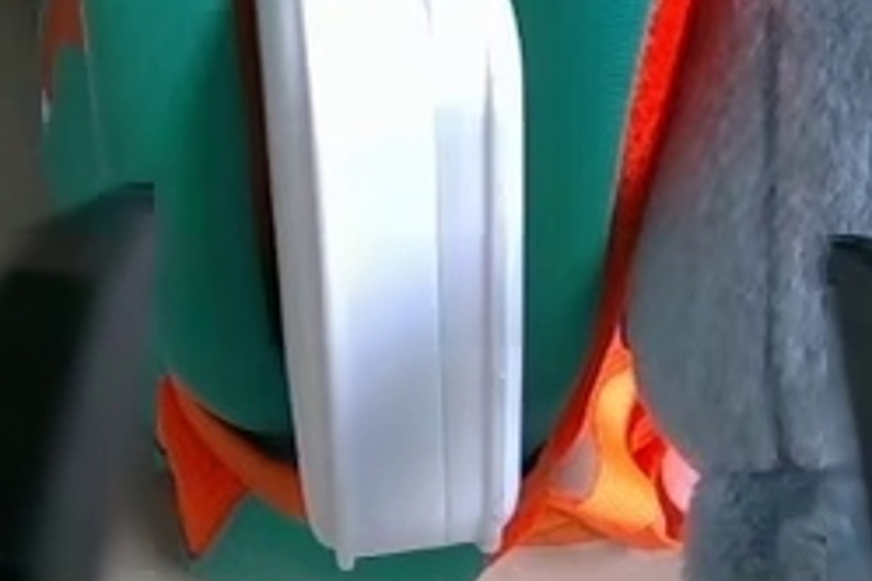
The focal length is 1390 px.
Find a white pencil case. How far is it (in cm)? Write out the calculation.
Location: (400, 211)
Endpoints: (270, 201), (524, 181)
Size in the image = √((524 − 270)² + (201 − 181)²) = 255 px
Physical size ≈ 3.2 cm
Distance = focal length × physical size / size in the image = 1390 × 3.2 / 255 = 17.4 cm
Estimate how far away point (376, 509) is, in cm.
19.2
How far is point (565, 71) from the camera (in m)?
0.175
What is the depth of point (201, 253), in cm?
18.8
